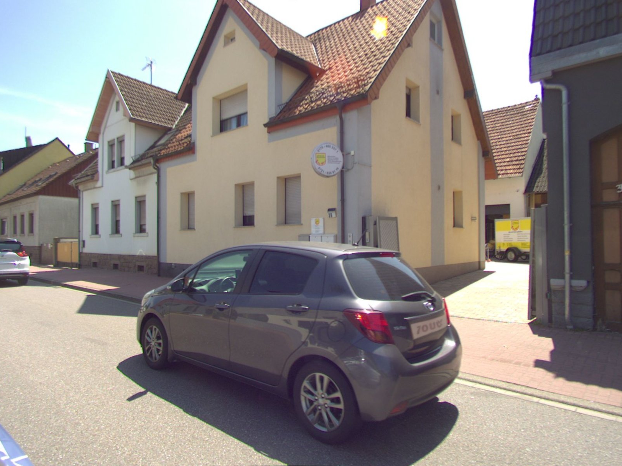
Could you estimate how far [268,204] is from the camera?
432 inches

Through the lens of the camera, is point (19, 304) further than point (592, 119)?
Yes

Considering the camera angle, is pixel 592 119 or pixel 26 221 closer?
pixel 592 119

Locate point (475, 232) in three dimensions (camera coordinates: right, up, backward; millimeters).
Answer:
(6290, 15, -15147)

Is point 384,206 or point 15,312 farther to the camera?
point 384,206

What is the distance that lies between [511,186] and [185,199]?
17723 millimetres

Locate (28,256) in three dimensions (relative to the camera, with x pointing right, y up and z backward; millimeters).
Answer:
(-9418, -771, -12572)

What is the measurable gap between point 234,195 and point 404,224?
5.19 m

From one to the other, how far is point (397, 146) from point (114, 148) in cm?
1410

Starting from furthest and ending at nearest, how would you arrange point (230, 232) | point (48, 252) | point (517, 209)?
point (48, 252) > point (517, 209) > point (230, 232)

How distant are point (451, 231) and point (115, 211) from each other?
14.9 meters

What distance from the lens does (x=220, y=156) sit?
1243 centimetres

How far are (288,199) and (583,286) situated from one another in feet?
23.0

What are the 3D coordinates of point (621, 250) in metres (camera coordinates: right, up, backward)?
(4.95, -0.28, -6.41)

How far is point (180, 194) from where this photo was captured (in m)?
14.0

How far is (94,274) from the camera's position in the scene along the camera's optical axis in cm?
1652

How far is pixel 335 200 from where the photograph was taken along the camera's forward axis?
951 cm

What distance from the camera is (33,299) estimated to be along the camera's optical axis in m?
10.1

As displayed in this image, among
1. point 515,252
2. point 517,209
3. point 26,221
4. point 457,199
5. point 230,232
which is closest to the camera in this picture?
point 230,232

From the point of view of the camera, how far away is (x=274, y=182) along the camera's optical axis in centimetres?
1085

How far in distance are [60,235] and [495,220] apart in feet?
89.8

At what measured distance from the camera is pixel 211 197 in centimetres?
1268

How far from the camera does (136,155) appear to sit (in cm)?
1660
